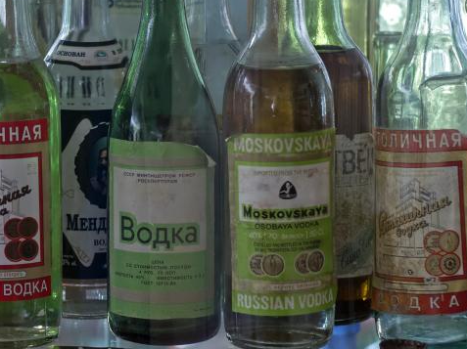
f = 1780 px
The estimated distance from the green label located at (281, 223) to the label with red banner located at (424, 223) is 10.3 cm.
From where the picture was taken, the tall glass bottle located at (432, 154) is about 116.7 cm away.
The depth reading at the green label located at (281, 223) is 114.2 cm.
